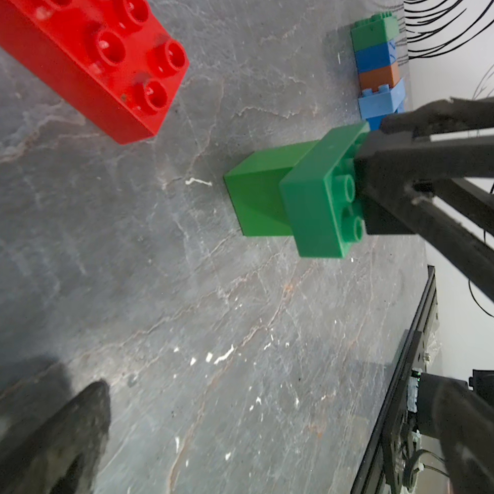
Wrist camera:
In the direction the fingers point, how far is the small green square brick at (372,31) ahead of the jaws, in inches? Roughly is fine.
11
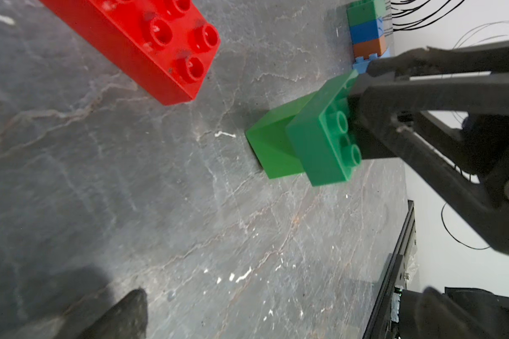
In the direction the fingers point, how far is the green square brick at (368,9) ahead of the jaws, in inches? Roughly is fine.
11
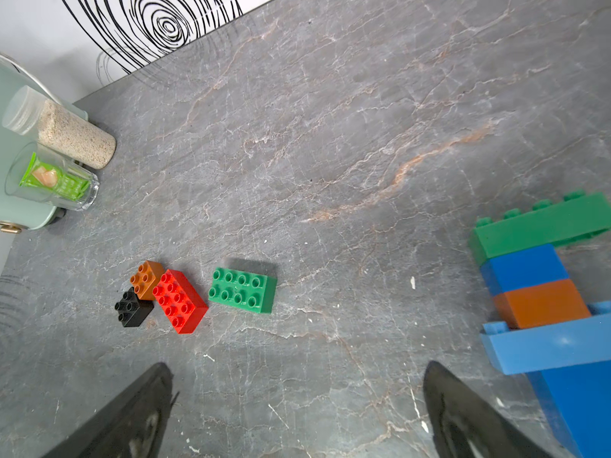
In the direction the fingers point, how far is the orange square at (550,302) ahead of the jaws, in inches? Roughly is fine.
2
